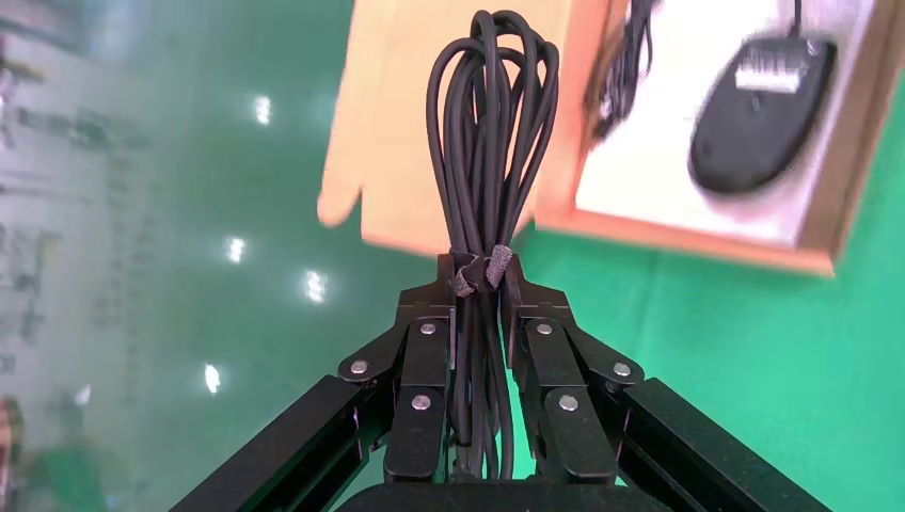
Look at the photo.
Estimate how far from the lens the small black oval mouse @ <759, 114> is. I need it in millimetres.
300 millimetres or so.
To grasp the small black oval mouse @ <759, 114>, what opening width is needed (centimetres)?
6.3 centimetres, roughly.
